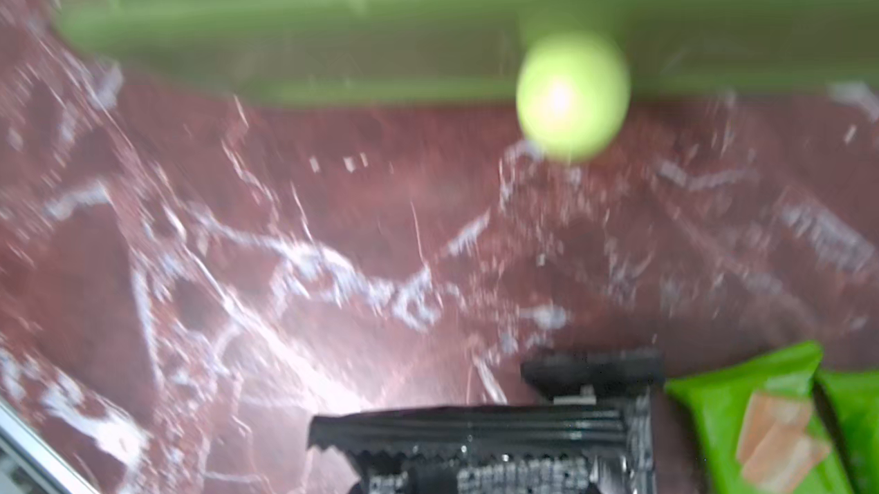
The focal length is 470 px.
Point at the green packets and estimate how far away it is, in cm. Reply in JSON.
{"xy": [765, 476], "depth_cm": 16.1}
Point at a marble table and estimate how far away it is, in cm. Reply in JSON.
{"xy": [279, 375], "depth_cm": 19.6}
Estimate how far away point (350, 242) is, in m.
0.197
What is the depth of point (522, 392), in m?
0.185
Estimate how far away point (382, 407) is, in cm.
19.0
